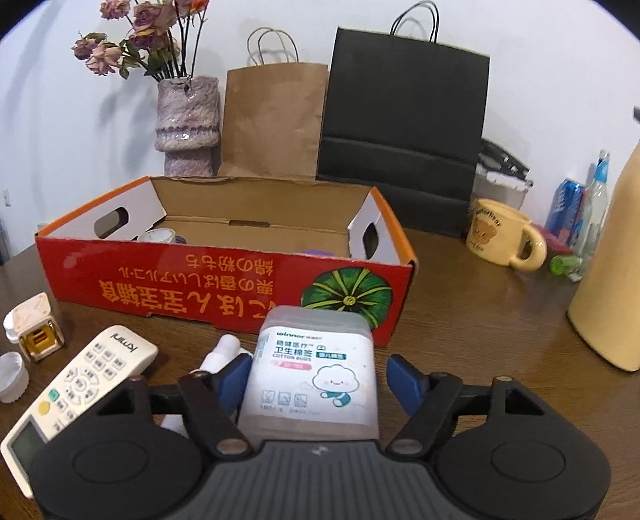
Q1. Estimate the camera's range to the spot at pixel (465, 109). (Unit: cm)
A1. 36 cm.

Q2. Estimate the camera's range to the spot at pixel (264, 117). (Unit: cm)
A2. 47 cm.

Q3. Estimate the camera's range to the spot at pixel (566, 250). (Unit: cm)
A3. 43 cm.

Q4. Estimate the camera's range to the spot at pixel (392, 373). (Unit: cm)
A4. 12 cm.

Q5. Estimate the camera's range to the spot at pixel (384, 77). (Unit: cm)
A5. 37 cm.

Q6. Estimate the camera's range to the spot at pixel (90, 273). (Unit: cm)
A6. 19 cm.

